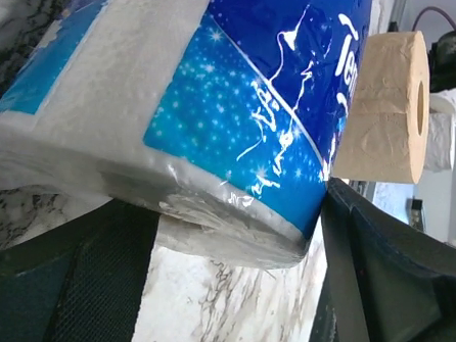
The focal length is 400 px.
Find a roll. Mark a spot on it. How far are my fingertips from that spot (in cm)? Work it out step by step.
Where the fingertips would meet: pixel (239, 186), depth ~ 14.9 cm
Roll: pixel (385, 132), depth ~ 25.3 cm
Forward = object depth - fingertip depth = 25.3 - 14.9 = 10.4 cm
Right of the fingertips ~ 8.7 cm
Down from the fingertips ~ -2.2 cm
Distance = sqrt(forward**2 + right**2 + down**2) = sqrt(10.4**2 + 8.7**2 + (-2.2)**2) = 13.7 cm
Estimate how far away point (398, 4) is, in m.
0.77
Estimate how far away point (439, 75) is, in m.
0.62
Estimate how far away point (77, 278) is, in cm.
8.1
